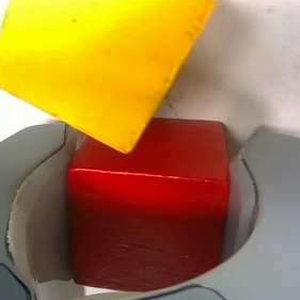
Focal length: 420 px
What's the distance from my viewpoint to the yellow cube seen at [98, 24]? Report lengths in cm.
It's roughly 9.0 centimeters from the lens.
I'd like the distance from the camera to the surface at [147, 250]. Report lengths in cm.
Around 11.2 centimeters.
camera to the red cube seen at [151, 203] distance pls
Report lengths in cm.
It's 10.6 centimeters away.
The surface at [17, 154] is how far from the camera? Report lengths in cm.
The depth is 10.1 centimeters.
